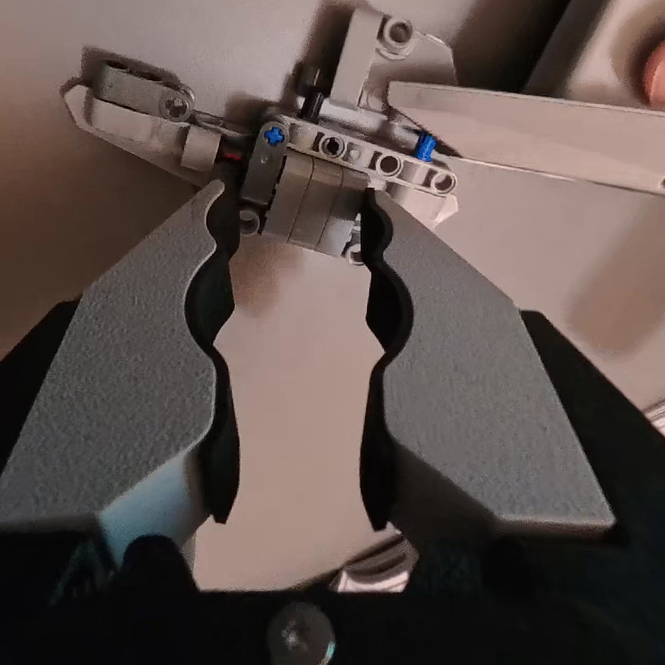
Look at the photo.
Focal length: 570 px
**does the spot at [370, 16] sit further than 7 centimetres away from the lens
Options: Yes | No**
Yes

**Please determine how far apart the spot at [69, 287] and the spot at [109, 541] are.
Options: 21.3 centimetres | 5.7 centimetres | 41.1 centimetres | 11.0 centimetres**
11.0 centimetres

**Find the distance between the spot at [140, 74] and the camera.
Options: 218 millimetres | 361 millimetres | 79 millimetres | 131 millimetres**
131 millimetres

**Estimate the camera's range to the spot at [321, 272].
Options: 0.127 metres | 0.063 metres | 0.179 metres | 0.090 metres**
0.179 metres

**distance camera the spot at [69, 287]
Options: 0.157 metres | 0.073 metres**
0.157 metres

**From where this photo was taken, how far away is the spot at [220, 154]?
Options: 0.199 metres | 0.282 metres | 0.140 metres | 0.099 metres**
0.140 metres

